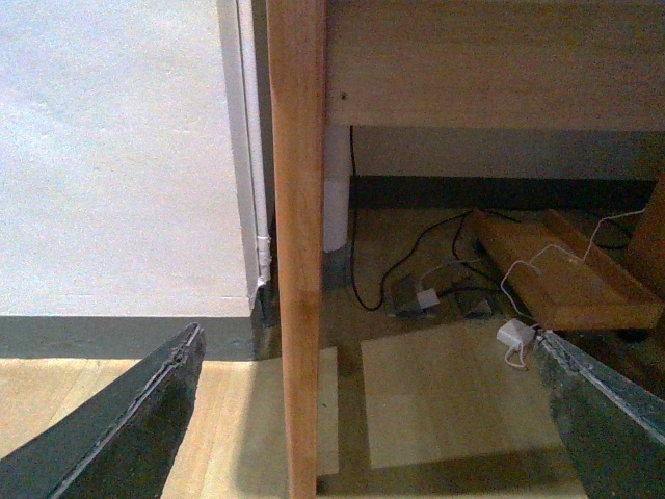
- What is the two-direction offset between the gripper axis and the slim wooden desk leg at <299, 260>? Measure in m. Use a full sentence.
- In the end effector's frame, pointing the fingers straight at the slim wooden desk leg at <299, 260> calls for a shift of 0.037 meters to the left and 0.117 meters down.
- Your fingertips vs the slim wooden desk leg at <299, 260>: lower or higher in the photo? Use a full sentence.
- In the photo, the fingertips appear lower than the slim wooden desk leg at <299, 260>.
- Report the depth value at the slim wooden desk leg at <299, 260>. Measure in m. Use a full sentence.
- From the viewpoint of this photo, the slim wooden desk leg at <299, 260> is 0.365 meters away.
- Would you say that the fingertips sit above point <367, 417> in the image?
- Yes.
